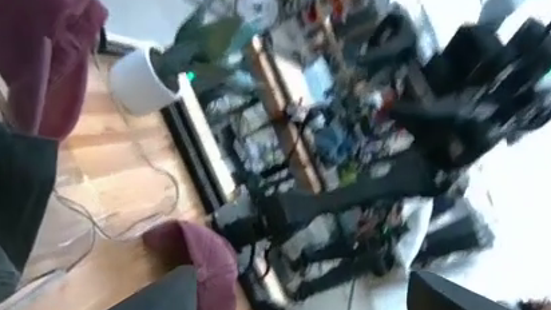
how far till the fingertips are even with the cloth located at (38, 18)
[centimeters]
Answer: roughly 27 cm
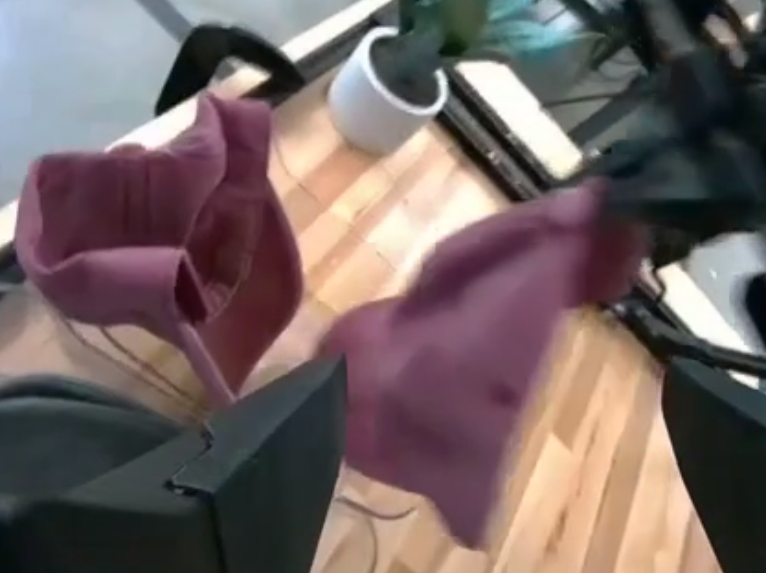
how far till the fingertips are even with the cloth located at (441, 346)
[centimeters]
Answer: roughly 13 cm
